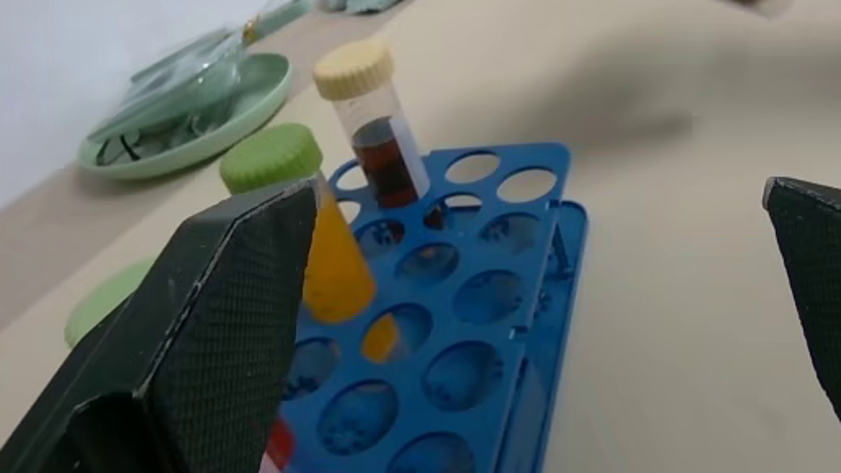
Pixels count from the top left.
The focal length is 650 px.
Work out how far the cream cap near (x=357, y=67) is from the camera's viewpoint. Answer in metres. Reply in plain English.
The cream cap near (x=357, y=67) is at a depth of 0.264 m.
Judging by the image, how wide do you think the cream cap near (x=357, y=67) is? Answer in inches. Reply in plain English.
To fit around the cream cap near (x=357, y=67), the fingers should spread 1.3 in.
